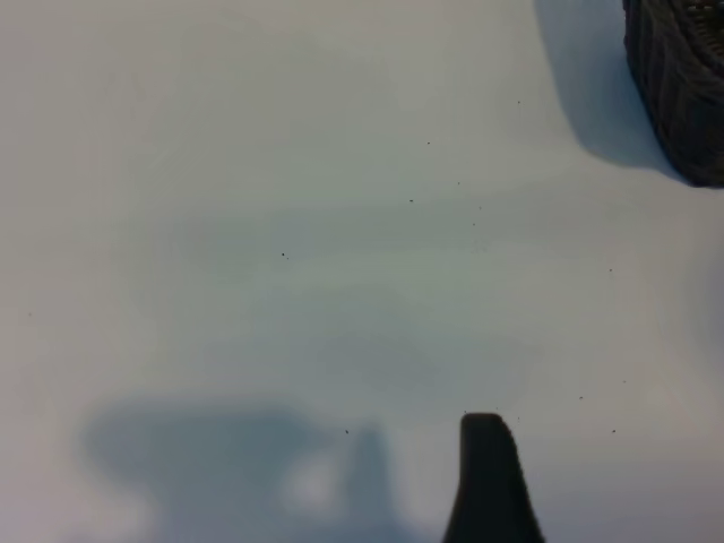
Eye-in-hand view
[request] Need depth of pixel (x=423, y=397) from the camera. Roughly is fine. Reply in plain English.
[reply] Pixel (x=423, y=397) sits about 32cm away.
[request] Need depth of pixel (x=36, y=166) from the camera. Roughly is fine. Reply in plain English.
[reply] Pixel (x=36, y=166) sits about 40cm away.
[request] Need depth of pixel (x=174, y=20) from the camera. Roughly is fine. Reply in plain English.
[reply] Pixel (x=174, y=20) sits about 47cm away.
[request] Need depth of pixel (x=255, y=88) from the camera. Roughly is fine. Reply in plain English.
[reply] Pixel (x=255, y=88) sits about 44cm away.
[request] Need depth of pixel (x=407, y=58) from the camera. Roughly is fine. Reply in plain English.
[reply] Pixel (x=407, y=58) sits about 45cm away.
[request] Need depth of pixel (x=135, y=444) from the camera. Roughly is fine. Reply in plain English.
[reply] Pixel (x=135, y=444) sits about 31cm away.
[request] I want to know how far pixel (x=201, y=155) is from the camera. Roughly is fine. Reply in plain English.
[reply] 41cm from the camera.
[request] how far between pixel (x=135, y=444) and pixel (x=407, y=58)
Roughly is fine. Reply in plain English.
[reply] They're about 33cm apart.
